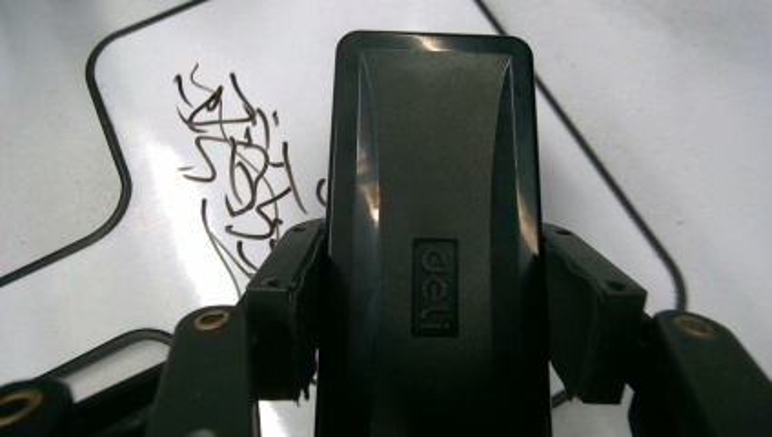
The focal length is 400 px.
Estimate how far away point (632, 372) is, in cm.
6.3
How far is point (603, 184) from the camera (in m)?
0.145
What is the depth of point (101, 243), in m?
0.142
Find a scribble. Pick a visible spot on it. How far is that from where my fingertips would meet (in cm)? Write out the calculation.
Where the fingertips would meet: pixel (416, 241), depth ≈ 11.2 cm
Scribble: pixel (233, 133), depth ≈ 15.3 cm
Forward = object depth − fingertip depth = 15.3 − 11.2 = 4.1 cm
Right of the fingertips ≈ -6.7 cm
Down from the fingertips ≈ -3.9 cm
Straight-line distance = √(forward² + right² + down²) = √(4.1² + (-6.7)² + (-3.9)²) = 8.8 cm
